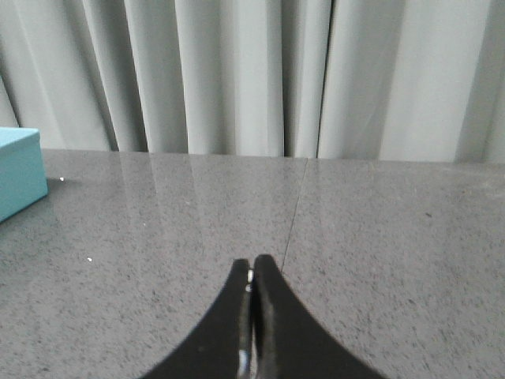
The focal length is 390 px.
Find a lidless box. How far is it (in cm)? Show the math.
Location: (24, 185)
Opposite edges: (23, 128), (23, 208)
Apparent size = 208 − 128 = 80 px
Actual size ≈ 11.2 cm
Depth = focal length × actual size / apparent size = 390 × 11.2 / 80 = 54.6 cm
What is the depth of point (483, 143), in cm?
64.8
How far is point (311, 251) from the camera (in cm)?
42.8
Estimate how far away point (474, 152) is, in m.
0.650
